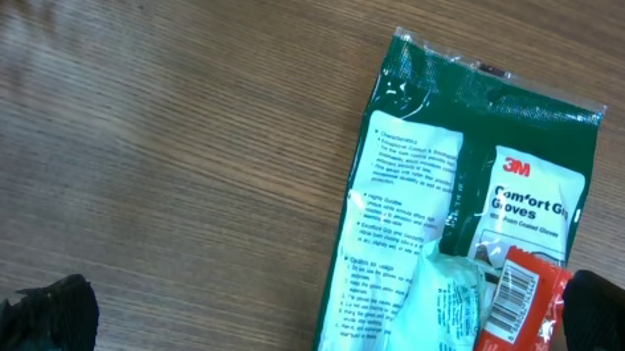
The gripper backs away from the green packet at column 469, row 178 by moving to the left.
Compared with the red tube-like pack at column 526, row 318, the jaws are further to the left in the image.
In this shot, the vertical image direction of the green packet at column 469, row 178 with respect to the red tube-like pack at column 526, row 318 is up.
